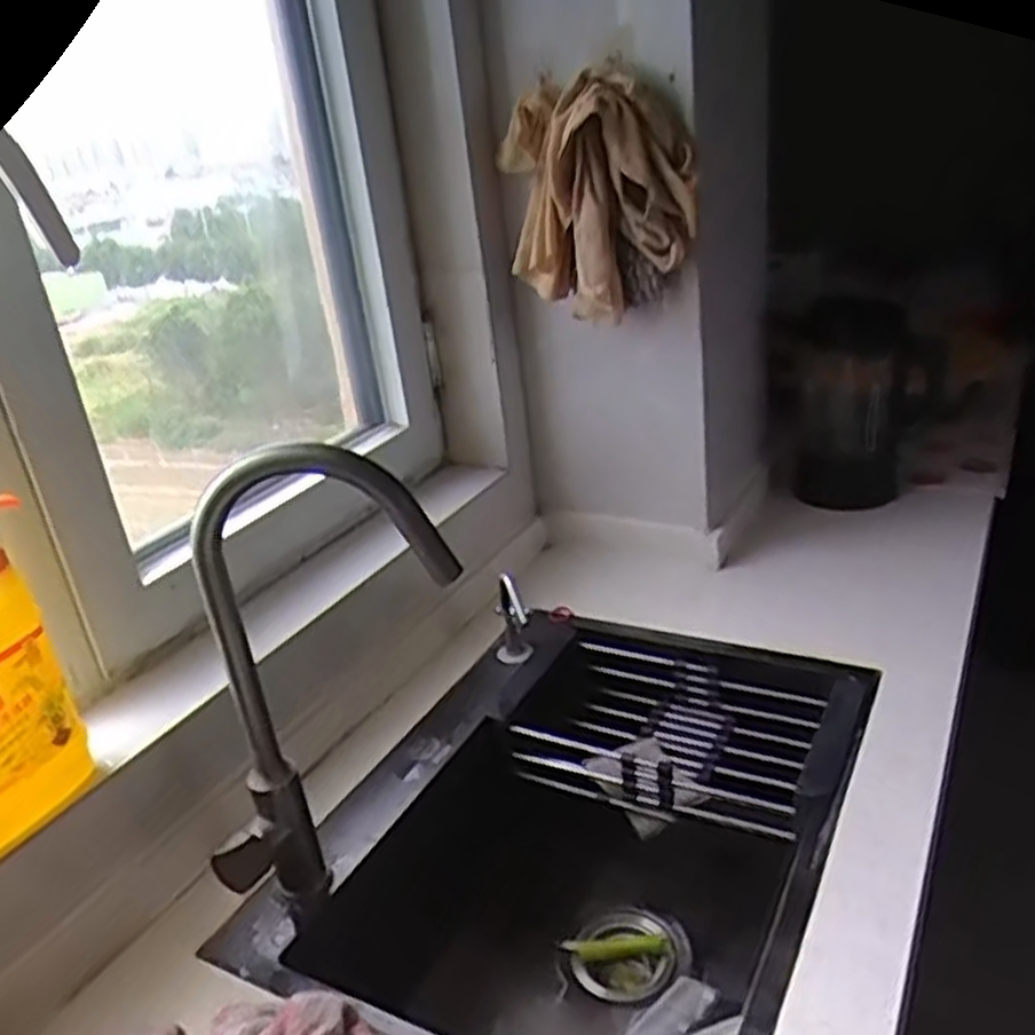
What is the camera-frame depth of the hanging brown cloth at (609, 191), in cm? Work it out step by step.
Edge pixels: (609, 58), (611, 323)
Real size across the view ~ 30.4 cm
Apparent size = sqrt((611 - 609)**2 + (323 - 58)**2) = 265 px
Focal length ~ 910 px
Distance from the camera = focal length * real size / apparent size = 910 * 30.4 / 265 = 104.4 cm
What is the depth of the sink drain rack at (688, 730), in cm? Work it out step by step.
Edge pixels: (504, 714), (846, 774)
Real size across the view ~ 40.6 cm
Apparent size = sqrt((846 - 504)**2 + (774 - 714)**2) = 347 px
Distance from the camera = focal length * real size / apparent size = 910 * 40.6 / 347 = 106.5 cm
